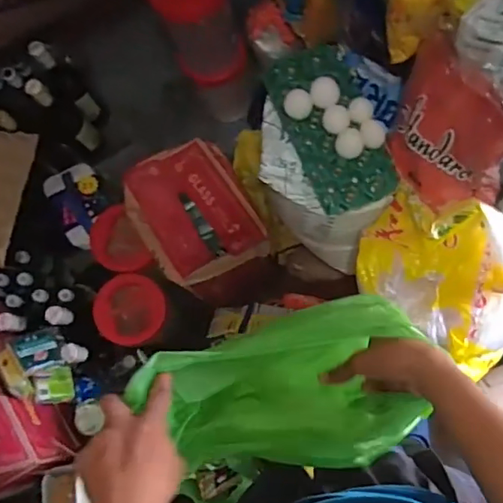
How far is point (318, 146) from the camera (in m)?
0.84
